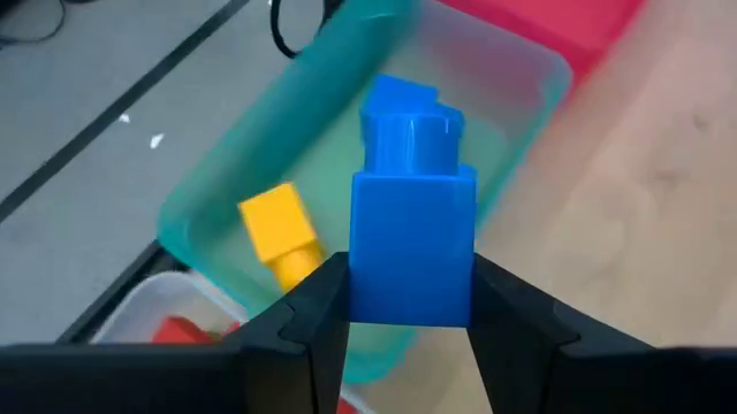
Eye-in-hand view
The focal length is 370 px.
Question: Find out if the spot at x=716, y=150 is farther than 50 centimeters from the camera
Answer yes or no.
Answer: No.

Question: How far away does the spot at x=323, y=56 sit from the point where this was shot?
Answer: About 21.1 centimeters from the camera.

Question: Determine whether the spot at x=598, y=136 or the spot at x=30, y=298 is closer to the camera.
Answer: The spot at x=598, y=136 is closer to the camera.

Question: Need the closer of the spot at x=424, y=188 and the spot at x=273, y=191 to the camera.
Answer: The spot at x=424, y=188 is nearer.

